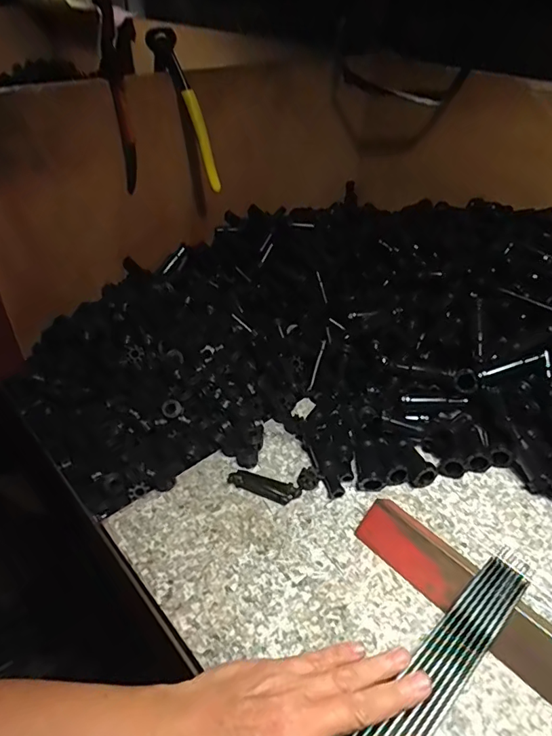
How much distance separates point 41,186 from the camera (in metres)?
0.503

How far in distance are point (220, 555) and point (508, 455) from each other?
281 mm

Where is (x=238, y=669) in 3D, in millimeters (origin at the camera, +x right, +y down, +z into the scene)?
(-24, 188, 310)

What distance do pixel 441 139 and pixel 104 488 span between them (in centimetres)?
63.6

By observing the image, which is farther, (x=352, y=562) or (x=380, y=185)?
(x=380, y=185)

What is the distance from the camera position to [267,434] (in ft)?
1.631

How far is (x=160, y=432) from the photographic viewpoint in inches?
18.87

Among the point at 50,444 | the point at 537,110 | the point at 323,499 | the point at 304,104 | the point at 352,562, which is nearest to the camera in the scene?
the point at 352,562

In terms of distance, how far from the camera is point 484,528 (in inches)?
16.61

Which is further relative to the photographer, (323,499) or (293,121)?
(293,121)

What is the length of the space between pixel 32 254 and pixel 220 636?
1.532 feet

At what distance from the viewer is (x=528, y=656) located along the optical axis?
33.4 centimetres

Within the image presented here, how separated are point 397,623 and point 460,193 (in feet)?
1.979

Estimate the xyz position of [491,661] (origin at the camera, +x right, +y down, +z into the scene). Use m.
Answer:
(0.148, 0.201, 0.340)

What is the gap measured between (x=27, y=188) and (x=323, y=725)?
0.516 m

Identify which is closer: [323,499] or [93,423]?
[323,499]

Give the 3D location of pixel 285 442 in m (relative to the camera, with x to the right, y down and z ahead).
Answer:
(0.010, 0.073, 0.490)

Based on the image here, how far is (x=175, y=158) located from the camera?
56.6 centimetres

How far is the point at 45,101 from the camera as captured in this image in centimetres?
44.3

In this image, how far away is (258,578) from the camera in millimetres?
380

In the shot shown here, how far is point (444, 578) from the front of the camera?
14.32 inches

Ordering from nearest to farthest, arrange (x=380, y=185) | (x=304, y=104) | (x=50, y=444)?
(x=50, y=444)
(x=304, y=104)
(x=380, y=185)

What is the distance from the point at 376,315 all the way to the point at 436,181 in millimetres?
323
